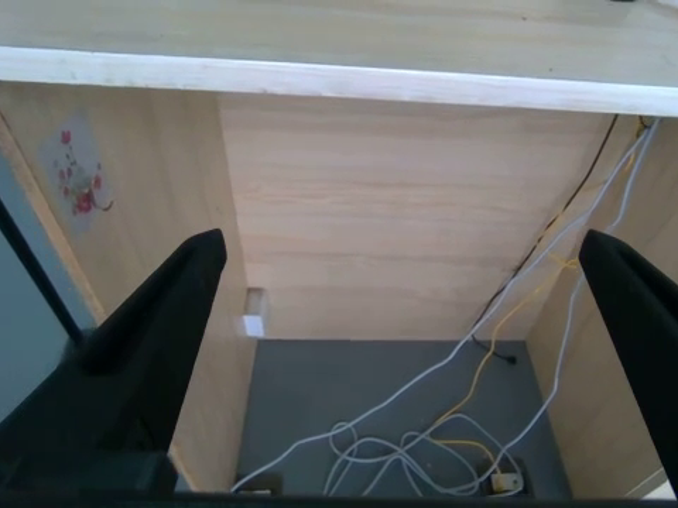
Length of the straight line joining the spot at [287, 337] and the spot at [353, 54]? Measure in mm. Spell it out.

One thousand seventy-four millimetres

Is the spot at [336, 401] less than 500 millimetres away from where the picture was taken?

No

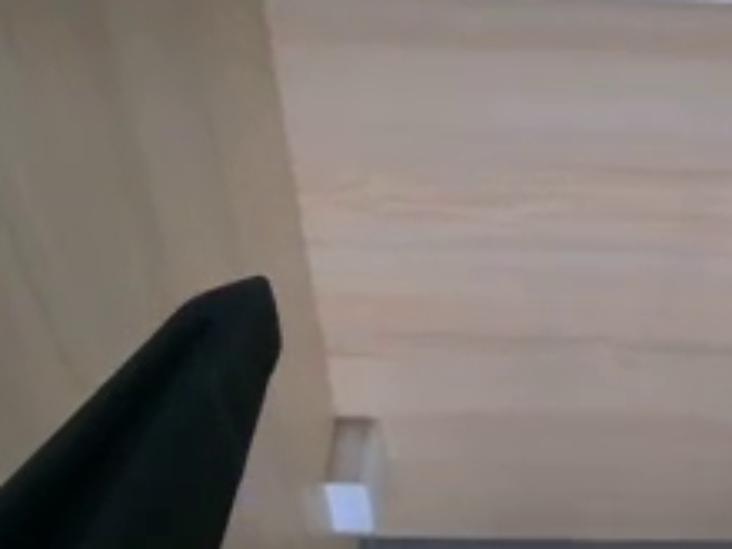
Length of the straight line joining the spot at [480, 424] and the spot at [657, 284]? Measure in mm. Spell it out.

Two hundred forty-six millimetres

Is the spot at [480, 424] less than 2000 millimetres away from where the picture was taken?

Yes

